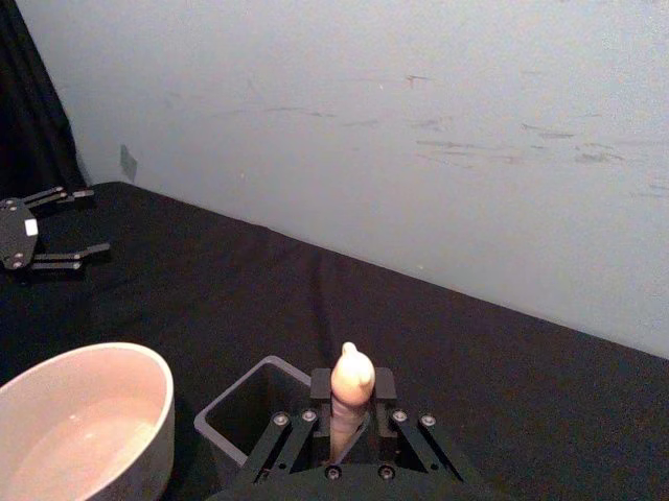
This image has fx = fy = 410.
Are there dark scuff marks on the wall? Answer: Yes, the wall has several dark scuff marks.
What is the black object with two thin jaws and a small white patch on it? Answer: It is another robot gripper.
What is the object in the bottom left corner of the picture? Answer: It is a pale pink bowl.
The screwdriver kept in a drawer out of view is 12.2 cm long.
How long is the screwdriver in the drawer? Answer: 12.2 cm
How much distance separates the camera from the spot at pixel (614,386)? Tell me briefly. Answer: About 13.1 inches.
